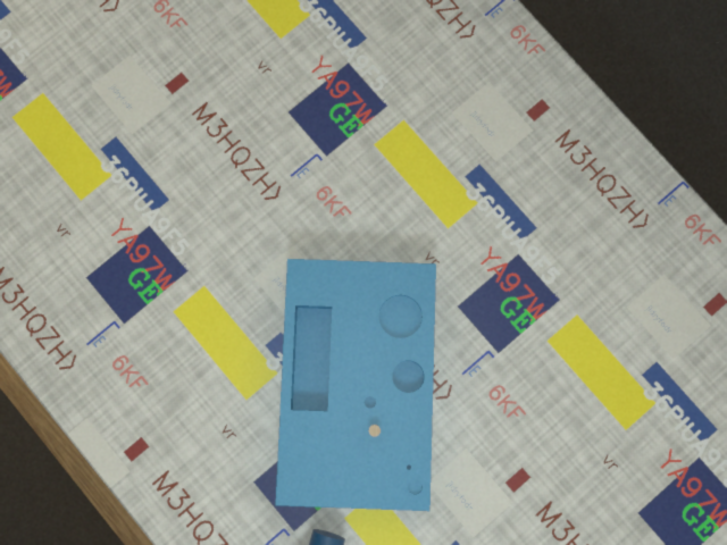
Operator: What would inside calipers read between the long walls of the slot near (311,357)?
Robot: 1.3 inches
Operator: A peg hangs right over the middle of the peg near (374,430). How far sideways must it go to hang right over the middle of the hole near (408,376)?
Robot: 2.2 inches
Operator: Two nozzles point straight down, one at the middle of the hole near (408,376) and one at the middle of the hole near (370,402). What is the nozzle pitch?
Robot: 1.6 inches
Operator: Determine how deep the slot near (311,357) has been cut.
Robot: 0.9 inches
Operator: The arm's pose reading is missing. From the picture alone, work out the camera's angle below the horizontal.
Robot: 82 degrees
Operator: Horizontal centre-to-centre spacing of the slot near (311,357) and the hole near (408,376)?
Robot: 3.4 inches
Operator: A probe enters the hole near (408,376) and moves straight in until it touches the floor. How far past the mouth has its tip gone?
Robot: 0.5 inches
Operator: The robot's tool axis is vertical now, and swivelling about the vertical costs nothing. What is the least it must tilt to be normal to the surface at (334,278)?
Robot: 0 degrees
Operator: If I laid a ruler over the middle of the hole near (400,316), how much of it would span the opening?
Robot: 1.5 inches
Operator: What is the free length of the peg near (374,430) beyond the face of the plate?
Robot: 0.4 inches
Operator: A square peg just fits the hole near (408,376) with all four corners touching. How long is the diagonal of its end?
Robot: 1.1 inches
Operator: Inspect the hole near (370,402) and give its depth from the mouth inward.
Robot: 0.2 inches
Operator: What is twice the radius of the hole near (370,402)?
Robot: 0.4 inches
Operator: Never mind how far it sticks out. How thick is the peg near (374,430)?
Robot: 0.4 inches
